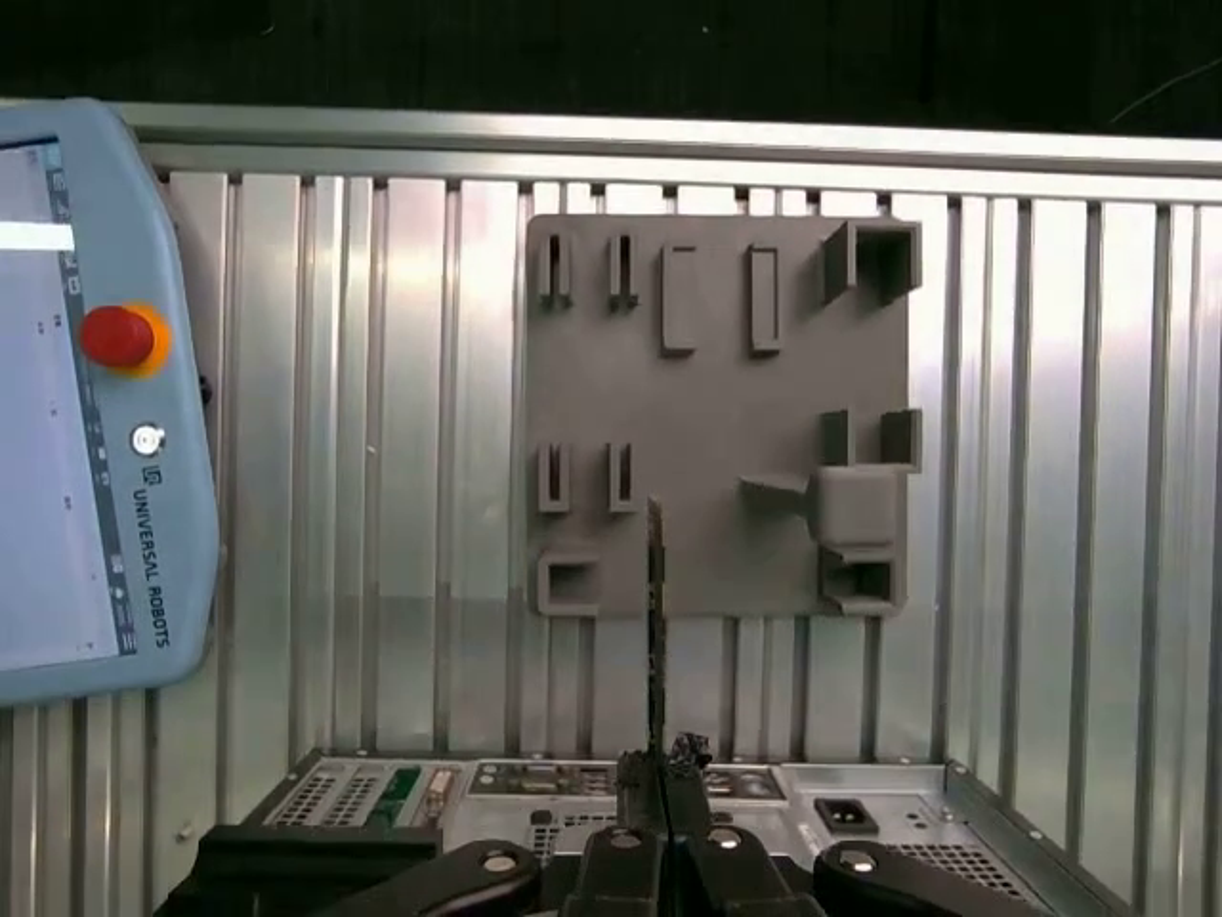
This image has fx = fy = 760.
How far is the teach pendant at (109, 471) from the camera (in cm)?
37.9
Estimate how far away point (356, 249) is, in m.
0.41
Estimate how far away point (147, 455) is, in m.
0.37
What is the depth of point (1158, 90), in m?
1.24
